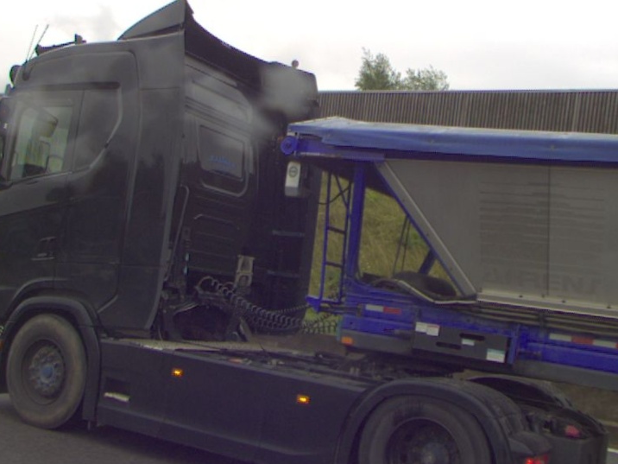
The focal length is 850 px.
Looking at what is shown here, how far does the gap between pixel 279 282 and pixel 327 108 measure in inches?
77.2

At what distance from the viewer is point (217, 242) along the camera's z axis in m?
6.93

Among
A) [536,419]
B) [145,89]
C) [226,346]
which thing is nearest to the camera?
[536,419]

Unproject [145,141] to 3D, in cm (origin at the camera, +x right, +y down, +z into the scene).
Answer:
(-144, -77, 751)

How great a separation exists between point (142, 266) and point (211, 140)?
1.19 metres

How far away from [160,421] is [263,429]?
971 millimetres

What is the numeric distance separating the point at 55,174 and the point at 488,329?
409cm

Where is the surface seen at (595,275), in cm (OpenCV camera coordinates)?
(195, 29, 588)

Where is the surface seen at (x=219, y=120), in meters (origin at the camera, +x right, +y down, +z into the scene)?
(-0.73, -0.87, 7.02)

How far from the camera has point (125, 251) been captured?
24.5 feet

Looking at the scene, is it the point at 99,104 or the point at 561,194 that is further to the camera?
the point at 99,104

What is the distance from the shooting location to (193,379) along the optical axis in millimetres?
6874

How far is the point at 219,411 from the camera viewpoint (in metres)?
6.65

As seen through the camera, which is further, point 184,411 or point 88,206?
point 88,206

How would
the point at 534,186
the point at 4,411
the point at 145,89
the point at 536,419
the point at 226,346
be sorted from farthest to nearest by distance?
the point at 4,411 > the point at 145,89 > the point at 226,346 > the point at 534,186 > the point at 536,419

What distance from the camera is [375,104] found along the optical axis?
29.9 ft

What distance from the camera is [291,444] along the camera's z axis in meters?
6.32

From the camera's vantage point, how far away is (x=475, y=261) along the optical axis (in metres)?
7.40

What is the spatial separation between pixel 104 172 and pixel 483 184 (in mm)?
4113

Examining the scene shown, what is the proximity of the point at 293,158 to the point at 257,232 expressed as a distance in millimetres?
1026

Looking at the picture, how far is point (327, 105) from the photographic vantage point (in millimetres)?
9067

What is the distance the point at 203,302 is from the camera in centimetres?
693

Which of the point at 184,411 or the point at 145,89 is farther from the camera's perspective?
the point at 145,89
